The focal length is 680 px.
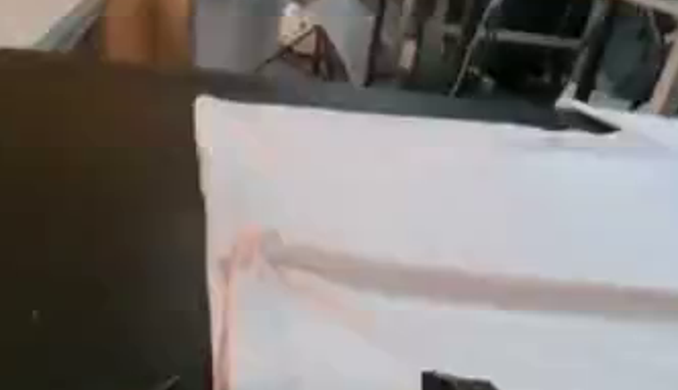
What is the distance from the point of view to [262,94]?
57.0 centimetres

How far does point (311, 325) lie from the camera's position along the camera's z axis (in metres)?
0.285

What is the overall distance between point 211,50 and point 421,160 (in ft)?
11.758

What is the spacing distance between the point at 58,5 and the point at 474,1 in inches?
68.86

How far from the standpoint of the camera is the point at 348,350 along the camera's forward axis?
27.4 centimetres

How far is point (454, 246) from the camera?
381 millimetres

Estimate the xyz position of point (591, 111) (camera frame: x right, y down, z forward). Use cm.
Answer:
(23.6, -7.8, 66.5)

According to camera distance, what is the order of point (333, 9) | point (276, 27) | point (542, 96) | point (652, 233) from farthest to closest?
point (276, 27) > point (542, 96) > point (333, 9) > point (652, 233)

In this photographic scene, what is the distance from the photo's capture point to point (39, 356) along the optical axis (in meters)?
0.247

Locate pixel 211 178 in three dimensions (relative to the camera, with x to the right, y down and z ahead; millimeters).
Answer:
(-78, -10, 407)

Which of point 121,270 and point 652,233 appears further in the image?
point 652,233

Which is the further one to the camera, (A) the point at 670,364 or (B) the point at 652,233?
(B) the point at 652,233

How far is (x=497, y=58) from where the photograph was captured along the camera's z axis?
4.143 m

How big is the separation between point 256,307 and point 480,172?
0.247 m

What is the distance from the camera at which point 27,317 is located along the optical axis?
0.872ft

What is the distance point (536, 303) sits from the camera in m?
0.333

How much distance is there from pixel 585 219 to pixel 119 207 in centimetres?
28.8

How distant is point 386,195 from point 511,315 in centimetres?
12.9

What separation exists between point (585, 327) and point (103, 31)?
0.986 meters

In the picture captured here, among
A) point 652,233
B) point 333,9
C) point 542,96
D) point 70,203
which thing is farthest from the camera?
point 542,96

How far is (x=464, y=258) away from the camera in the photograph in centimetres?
36.8

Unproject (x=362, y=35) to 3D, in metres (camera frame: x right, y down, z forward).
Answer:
(0.105, -0.780, 3.404)

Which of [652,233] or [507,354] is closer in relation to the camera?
[507,354]
